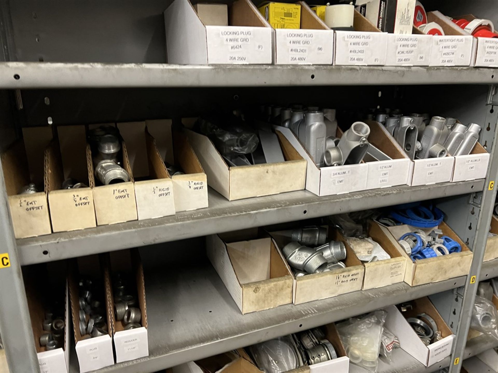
Side to side, the width of the open cardboard box at [249, 173] is about 5.7 in.
The true length of the gray metal shelf at [226, 217], not its pixel size, is 33.8 in.
The white plastic cylinder at [339, 16] measures 2.2 in across.
In camera coordinates, the aluminum t conduit fitting at [349, 146] has a depth of 38.6 in.
Measured in 3D, the distance from the white plastic cylinder at [339, 16] to the open cardboard box at [249, 173] is 13.9 in.
